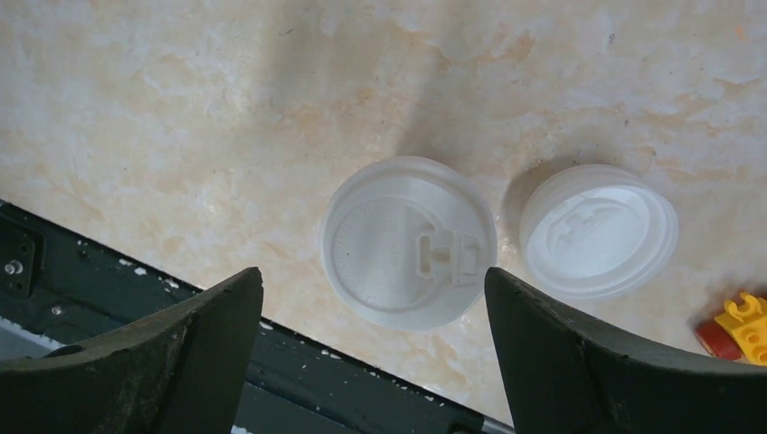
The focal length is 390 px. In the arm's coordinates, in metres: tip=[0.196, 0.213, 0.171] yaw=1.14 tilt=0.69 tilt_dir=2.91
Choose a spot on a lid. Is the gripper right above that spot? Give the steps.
Lid: at (408, 241)
Spot straight below the gripper: (388, 245)
Gap right in the picture ≈ 0.010 m
Gap up in the picture ≈ 0.002 m
Picture right, in the arm's axes = (cos(yaw), sin(yaw)) = (cos(1.14), sin(1.14)) = (0.418, 0.909)
Picture up, in the arm's axes = (-sin(yaw), cos(yaw)) = (-0.909, 0.418)
Move = gap right * picture right + gap up * picture up = 0.010 * (0.418, 0.909) + 0.002 * (-0.909, 0.418) = (0.002, 0.010) m
Target = tip + move = (0.196, 0.213) + (0.002, 0.010) = (0.198, 0.223) m
Length of the move = sqrt(0.002^2 + 0.010^2) = 0.010 m
Lined up (within 0.02 m)? 0.010 < 0.02, so yes
